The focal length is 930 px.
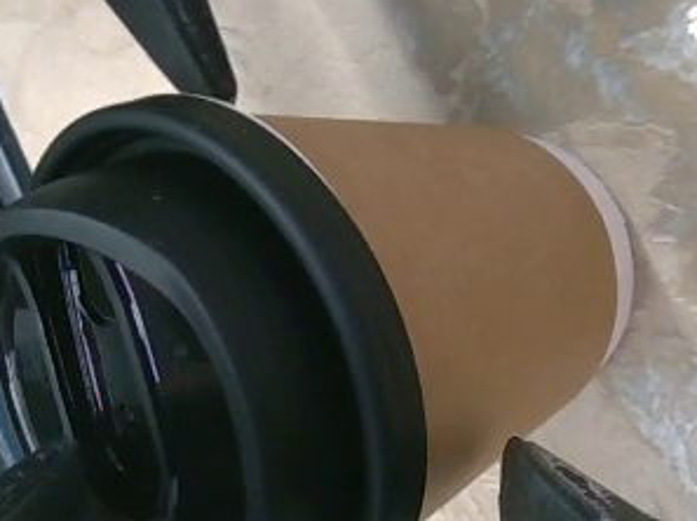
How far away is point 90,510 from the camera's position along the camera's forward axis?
14.1 centimetres

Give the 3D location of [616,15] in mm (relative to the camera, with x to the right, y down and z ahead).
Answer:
(52, -48, 189)

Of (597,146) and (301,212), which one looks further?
(597,146)

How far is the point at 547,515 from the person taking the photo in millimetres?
117

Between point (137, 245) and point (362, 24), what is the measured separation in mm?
130

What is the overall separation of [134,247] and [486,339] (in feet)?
0.183

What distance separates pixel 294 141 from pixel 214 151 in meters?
0.012

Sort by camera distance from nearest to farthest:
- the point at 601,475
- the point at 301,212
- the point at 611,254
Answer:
the point at 301,212 → the point at 611,254 → the point at 601,475

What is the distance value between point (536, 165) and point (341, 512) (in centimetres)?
8.5

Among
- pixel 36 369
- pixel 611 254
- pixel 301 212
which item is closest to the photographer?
pixel 301 212

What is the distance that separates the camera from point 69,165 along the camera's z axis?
0.499ft

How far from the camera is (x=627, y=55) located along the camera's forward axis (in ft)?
0.619

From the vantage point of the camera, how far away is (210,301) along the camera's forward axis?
4.56 inches

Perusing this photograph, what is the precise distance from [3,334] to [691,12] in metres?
0.138

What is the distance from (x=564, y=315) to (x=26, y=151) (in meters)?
0.253

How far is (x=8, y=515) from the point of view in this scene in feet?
0.340

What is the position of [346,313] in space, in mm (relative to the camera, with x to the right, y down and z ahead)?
(0, 7, 118)

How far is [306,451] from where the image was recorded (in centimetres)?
11.9

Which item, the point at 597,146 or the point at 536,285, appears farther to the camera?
the point at 597,146

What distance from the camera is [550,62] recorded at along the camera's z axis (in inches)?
7.88

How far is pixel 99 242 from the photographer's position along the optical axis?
0.405 ft

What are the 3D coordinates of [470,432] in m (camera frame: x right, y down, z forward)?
(0.019, 0.027, 0.141)
